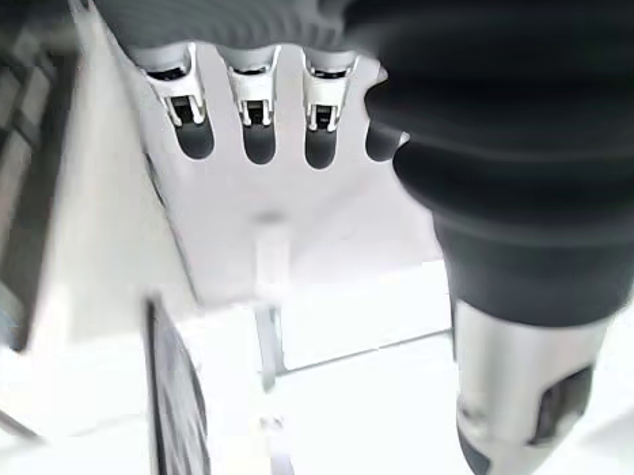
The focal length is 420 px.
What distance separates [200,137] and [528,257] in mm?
143

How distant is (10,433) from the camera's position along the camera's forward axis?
131 millimetres

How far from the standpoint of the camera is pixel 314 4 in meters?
0.07

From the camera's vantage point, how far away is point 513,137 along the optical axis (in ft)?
0.17

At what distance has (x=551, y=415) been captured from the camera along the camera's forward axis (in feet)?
0.25

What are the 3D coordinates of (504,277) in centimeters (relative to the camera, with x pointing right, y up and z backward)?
(2.8, -0.6, -6.3)

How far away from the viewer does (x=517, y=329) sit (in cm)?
6.8

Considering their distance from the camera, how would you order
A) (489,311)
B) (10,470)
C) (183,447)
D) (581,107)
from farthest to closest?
(183,447)
(10,470)
(489,311)
(581,107)

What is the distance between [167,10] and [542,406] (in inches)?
3.89

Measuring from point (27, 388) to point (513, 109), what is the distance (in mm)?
172

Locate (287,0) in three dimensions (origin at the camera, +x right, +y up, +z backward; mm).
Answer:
(-5, 38, -69)

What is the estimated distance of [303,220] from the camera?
0.84 meters

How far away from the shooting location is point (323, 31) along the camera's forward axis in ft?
0.25

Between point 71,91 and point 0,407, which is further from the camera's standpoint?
point 71,91

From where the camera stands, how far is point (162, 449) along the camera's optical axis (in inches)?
12.52

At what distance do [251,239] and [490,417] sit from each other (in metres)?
0.77

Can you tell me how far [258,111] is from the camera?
0.17m

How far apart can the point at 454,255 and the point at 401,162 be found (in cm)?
1.8

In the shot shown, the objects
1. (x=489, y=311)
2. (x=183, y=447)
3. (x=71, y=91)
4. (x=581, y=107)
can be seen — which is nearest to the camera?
(x=581, y=107)

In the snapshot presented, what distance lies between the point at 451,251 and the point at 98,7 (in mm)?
82

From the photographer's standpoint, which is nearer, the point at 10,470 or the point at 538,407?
the point at 538,407

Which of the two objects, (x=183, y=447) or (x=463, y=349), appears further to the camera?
(x=183, y=447)

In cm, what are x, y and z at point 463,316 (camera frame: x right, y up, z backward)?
(2.6, -1.4, -7.5)
